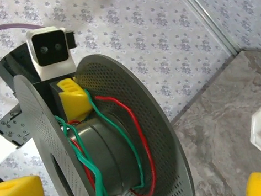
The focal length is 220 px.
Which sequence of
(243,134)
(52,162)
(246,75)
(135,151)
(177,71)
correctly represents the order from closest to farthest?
(135,151), (52,162), (243,134), (246,75), (177,71)

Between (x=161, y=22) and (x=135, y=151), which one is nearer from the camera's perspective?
(x=135, y=151)

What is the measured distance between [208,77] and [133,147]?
75.2 centimetres

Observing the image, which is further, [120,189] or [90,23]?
[90,23]

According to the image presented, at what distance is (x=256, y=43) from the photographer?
0.70 meters

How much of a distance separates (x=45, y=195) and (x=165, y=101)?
0.60 metres

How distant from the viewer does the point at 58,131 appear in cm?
14.1

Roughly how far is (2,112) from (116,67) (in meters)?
0.73

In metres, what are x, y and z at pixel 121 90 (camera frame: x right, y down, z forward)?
(-0.007, -0.006, 0.179)

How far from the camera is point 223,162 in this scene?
516mm

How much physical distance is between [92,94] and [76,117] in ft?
0.11

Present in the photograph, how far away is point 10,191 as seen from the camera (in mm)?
77

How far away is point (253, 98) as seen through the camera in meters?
0.58

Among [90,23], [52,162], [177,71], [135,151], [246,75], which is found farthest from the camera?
[177,71]

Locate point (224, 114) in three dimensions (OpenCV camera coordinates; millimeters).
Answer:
(280, 49, 626)

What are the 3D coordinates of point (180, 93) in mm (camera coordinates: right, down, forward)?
(201, -20, 852)

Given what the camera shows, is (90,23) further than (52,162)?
Yes

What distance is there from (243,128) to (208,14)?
1.472 ft

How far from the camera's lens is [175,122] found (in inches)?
33.02

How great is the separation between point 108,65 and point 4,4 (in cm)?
68.0

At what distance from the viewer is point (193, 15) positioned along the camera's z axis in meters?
0.79

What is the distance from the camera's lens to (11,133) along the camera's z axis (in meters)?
0.38

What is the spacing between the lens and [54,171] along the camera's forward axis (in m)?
0.22
